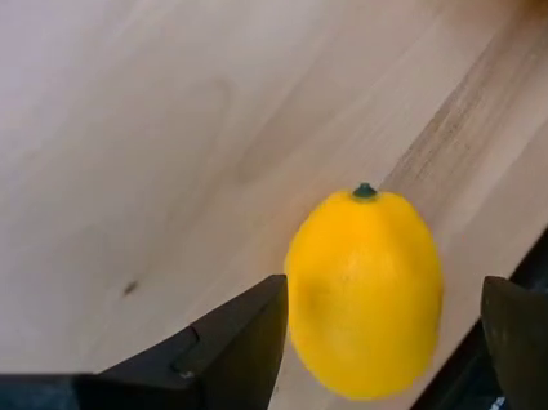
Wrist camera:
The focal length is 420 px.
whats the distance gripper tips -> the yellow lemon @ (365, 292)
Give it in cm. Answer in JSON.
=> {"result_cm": 0.4}
